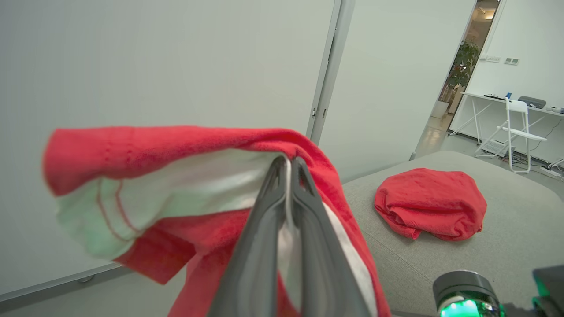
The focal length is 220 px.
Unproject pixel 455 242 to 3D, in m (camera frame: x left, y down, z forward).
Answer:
(-0.342, 0.183, 0.419)

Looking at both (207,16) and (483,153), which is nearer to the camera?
(207,16)

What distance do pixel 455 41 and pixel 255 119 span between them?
1.243 metres

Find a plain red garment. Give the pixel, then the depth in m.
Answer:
(429, 204), 0.426 m

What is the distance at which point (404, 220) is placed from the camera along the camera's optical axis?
41.7 centimetres

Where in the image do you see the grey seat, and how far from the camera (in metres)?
(506, 246), 0.425 metres

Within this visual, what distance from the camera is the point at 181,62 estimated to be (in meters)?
0.448

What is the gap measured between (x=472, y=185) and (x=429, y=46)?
85.8cm

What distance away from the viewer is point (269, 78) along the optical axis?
592 mm

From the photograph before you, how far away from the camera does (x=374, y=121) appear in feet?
3.267

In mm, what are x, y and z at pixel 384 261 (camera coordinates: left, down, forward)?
(-194, 213, 410)

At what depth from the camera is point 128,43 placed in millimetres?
383

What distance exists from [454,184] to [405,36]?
2.302ft

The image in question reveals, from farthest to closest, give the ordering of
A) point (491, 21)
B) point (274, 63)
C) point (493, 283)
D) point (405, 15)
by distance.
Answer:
1. point (491, 21)
2. point (405, 15)
3. point (274, 63)
4. point (493, 283)

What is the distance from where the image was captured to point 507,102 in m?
2.531

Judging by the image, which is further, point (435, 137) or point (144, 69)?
point (435, 137)

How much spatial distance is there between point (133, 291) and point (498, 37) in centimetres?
486.2

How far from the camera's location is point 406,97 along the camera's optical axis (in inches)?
42.18

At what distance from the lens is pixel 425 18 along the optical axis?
893mm
